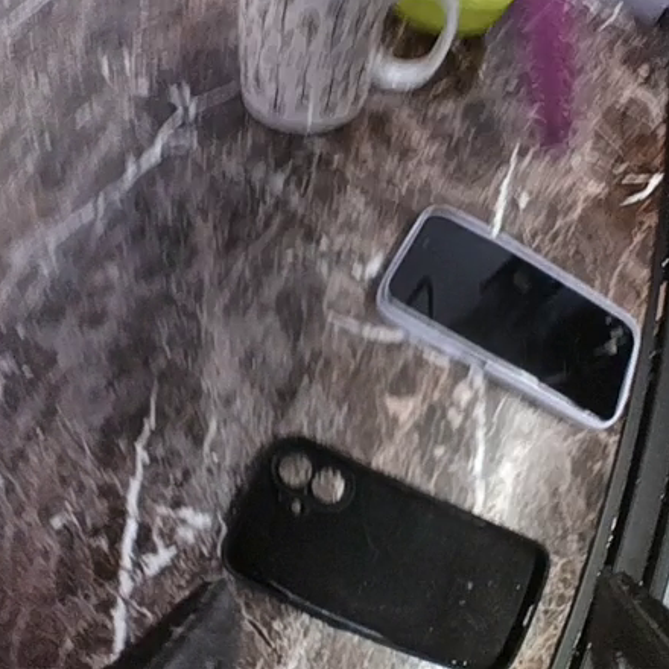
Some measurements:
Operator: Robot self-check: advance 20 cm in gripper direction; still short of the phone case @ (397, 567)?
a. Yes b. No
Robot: b.
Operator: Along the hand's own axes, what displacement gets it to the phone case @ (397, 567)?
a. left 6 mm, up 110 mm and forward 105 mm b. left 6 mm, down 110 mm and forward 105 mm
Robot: b.
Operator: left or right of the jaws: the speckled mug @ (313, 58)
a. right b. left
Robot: b.
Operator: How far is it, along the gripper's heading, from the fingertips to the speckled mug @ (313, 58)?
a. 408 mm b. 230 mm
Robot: b.
